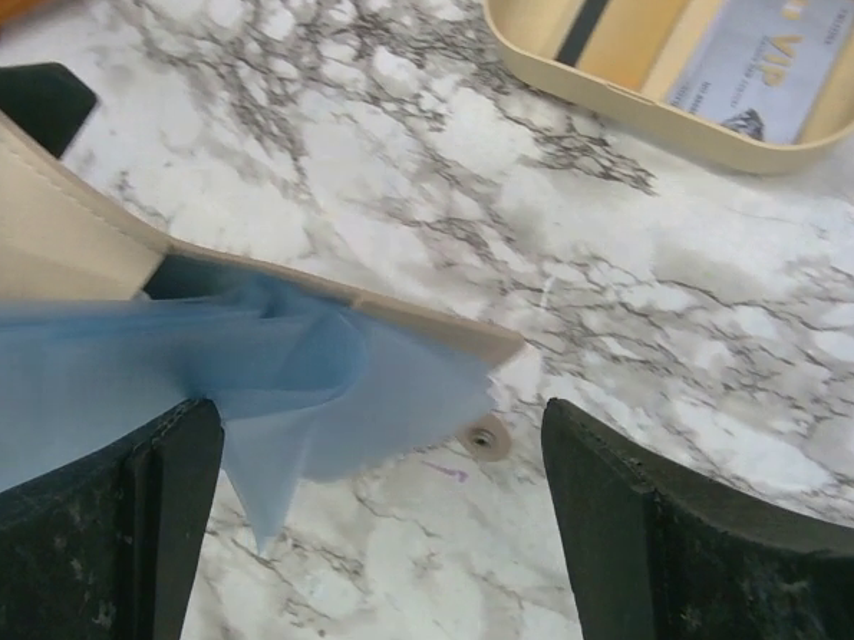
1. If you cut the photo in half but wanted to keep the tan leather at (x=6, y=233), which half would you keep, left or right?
left
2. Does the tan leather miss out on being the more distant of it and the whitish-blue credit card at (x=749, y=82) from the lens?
yes
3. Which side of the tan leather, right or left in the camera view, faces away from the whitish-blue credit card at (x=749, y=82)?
left
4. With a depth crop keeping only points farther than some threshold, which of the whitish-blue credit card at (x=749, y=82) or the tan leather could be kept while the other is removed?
the whitish-blue credit card
